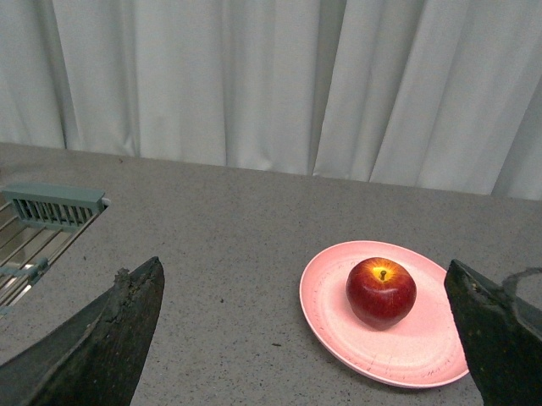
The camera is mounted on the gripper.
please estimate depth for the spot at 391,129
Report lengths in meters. About 0.673 meters.
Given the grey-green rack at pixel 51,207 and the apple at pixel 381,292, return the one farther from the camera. The grey-green rack.
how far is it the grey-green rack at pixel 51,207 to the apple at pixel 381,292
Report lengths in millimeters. About 627 millimeters.
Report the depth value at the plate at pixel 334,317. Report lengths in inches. About 17.0 inches.
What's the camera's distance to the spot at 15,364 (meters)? About 0.061 meters.
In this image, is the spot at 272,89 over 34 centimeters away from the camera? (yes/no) Yes.
